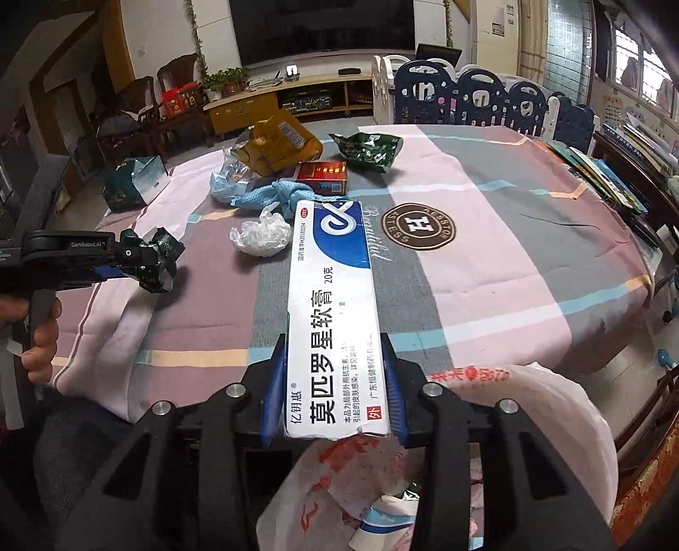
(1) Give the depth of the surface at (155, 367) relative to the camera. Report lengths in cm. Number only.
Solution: 18.4
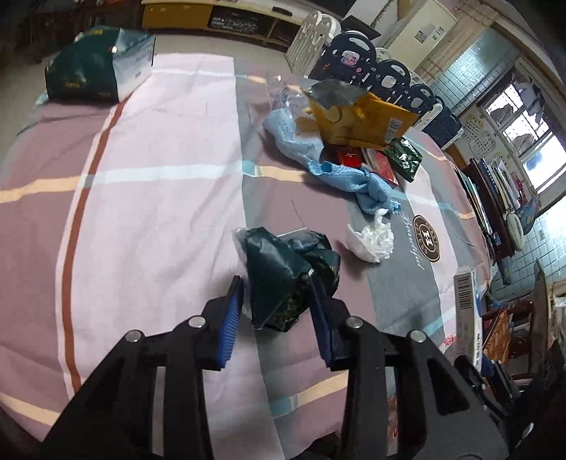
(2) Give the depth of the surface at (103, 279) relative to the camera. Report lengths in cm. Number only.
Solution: 11.7
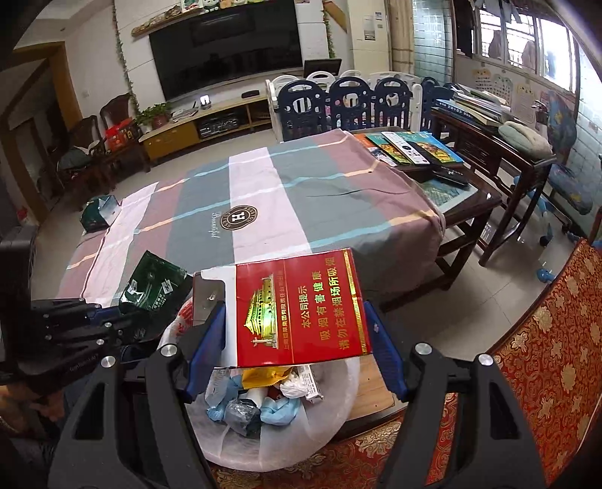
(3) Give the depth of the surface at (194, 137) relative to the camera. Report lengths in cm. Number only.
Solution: 211.0
